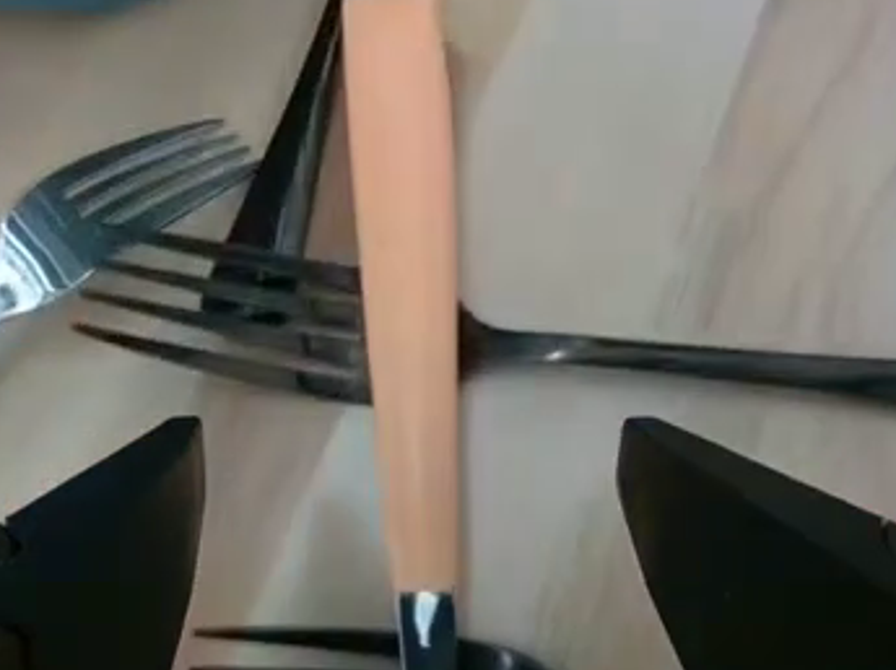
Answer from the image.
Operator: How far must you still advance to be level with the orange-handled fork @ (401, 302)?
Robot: 1.6 in from the fingertips.
